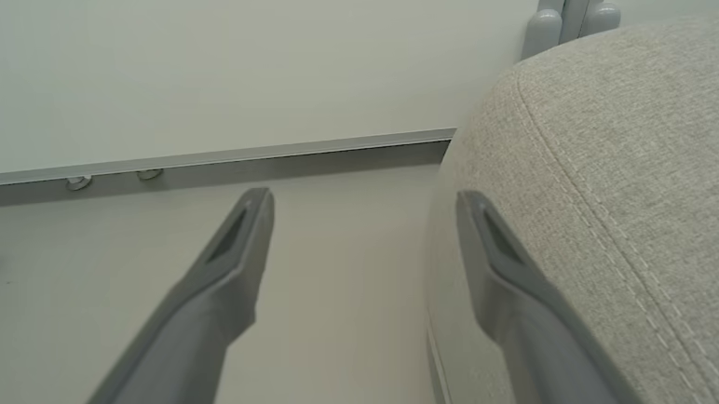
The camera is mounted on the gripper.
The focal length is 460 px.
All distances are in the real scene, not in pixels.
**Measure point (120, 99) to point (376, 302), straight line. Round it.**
Looks like 40 centimeters.

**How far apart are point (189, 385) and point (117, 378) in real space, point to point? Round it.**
roughly 1 centimeter

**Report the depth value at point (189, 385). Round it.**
7 centimeters.

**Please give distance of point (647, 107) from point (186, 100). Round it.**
Just about 50 centimeters.

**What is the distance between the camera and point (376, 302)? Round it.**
Estimated at 54 centimeters.

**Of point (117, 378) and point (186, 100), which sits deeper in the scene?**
That's point (186, 100).

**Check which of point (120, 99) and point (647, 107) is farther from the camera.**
Point (120, 99).

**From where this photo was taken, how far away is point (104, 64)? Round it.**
Estimated at 51 centimeters.

